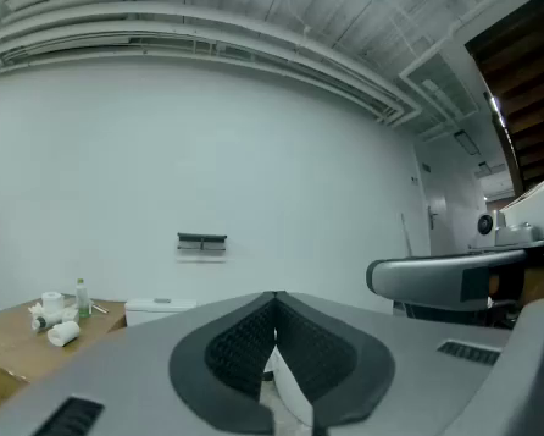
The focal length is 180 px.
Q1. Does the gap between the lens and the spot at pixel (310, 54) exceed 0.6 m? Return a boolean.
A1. true

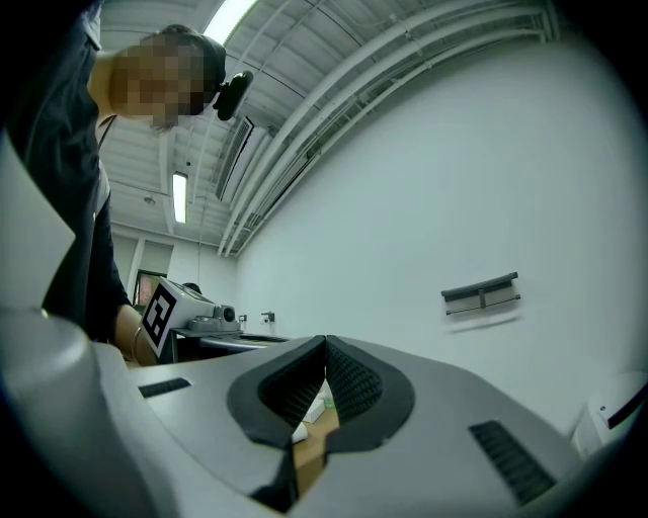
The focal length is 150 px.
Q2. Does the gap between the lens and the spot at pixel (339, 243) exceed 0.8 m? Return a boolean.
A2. true

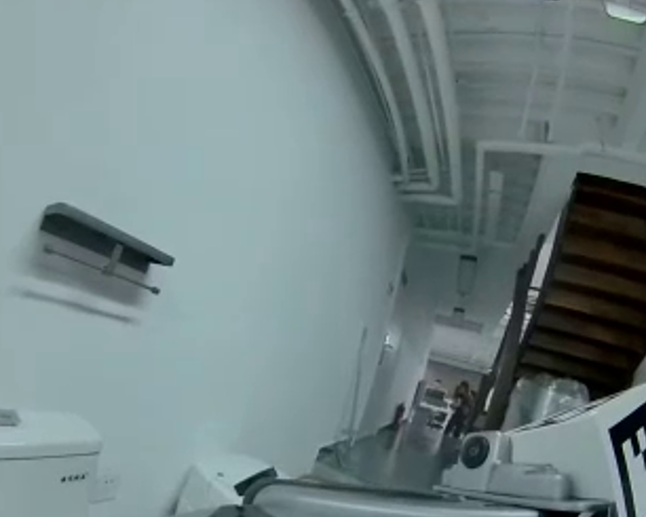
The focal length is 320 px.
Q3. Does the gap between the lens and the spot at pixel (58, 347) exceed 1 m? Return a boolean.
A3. false

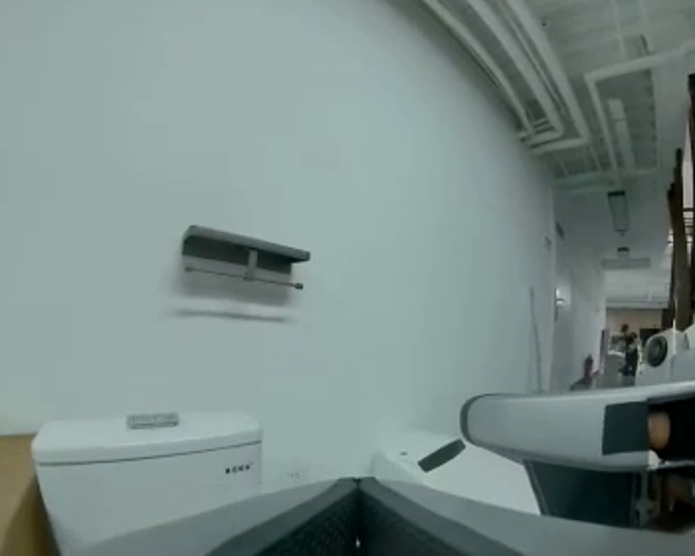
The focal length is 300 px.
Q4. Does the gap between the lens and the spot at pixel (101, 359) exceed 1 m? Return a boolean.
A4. false

